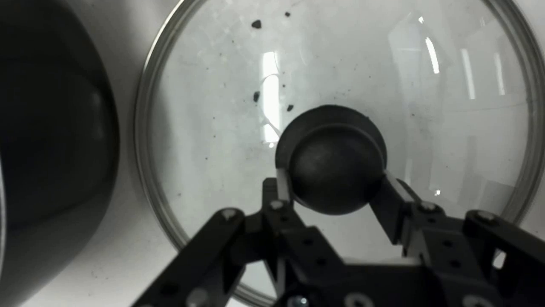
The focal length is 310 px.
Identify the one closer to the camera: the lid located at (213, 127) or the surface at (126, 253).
the lid located at (213, 127)
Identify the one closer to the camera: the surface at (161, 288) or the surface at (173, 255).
the surface at (161, 288)
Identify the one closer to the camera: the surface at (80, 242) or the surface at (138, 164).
the surface at (80, 242)
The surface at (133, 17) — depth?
20.3 centimeters
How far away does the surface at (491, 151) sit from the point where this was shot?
18.6 centimeters
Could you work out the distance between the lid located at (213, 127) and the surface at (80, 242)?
10.7 centimeters
